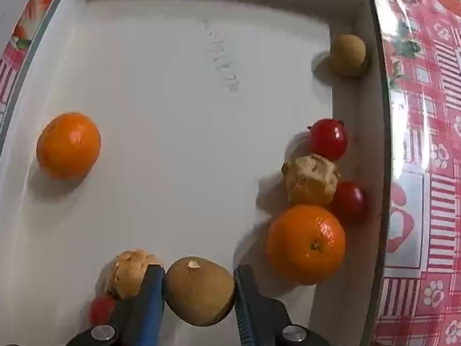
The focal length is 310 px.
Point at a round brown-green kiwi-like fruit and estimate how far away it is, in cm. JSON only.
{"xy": [200, 287], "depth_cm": 10.4}
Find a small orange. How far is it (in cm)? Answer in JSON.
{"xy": [307, 237], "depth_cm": 13.3}
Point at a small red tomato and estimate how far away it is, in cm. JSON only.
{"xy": [326, 135], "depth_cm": 15.2}
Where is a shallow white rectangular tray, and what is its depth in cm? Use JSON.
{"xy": [192, 62], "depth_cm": 18.1}
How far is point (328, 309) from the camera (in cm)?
15.7
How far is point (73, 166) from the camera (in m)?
0.150
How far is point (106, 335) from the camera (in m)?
0.075
